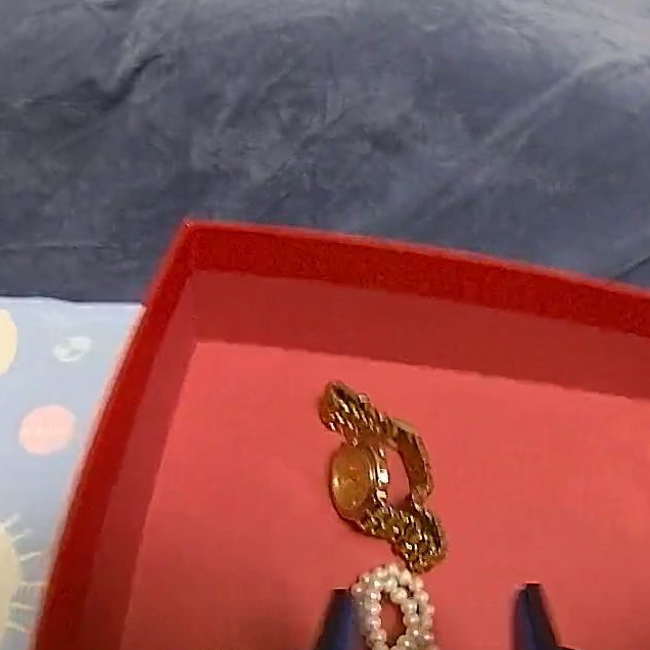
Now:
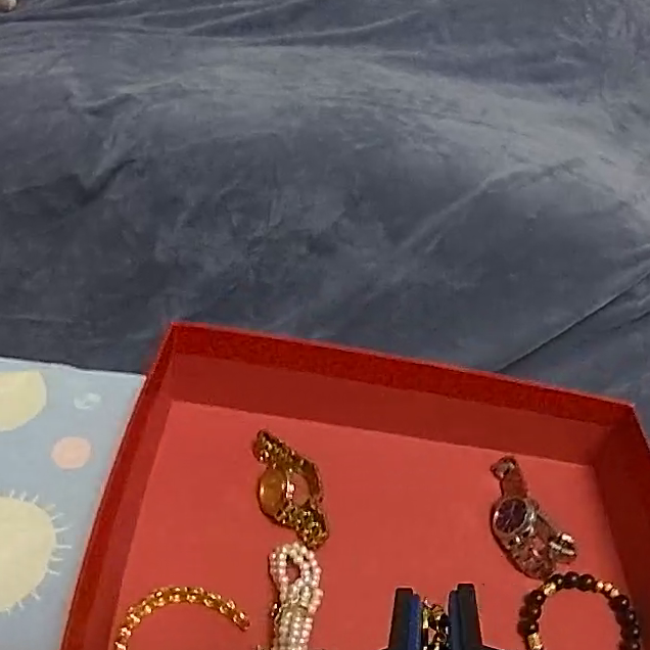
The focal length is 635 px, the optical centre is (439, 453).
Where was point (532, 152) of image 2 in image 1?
[629, 41]
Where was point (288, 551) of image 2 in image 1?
[383, 582]
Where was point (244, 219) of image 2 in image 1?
[295, 114]
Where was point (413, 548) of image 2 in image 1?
[564, 559]
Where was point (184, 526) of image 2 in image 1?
[215, 543]
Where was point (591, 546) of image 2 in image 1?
out of view
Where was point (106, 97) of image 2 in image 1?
out of view
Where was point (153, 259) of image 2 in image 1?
[189, 167]
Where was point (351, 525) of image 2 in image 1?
[472, 527]
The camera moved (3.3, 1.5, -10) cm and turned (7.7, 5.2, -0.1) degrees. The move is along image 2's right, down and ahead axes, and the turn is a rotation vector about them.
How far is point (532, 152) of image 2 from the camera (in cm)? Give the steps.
In image 1: (629, 41)
Lens distortion: too large to triangulate
Depth by eye ≈ 71.7 cm
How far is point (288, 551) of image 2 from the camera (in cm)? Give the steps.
In image 1: (383, 582)
Lens distortion: small
Without the rotation = (383, 582) rotated by (-7.7, -5.2, 0.1) degrees = (321, 676)
Disparity in y = 676 − 551 = 125 px
Pixels from centre = 676 − 453 = 223 px
Depth = (focal length × move down − pixels from centre × move ahead) / disparity = (635 × 1.5 − 223 × (-10)) / 125 = (952.5 − (-2230)) / 125 = 3182.5 / 125 = 25.5 cm
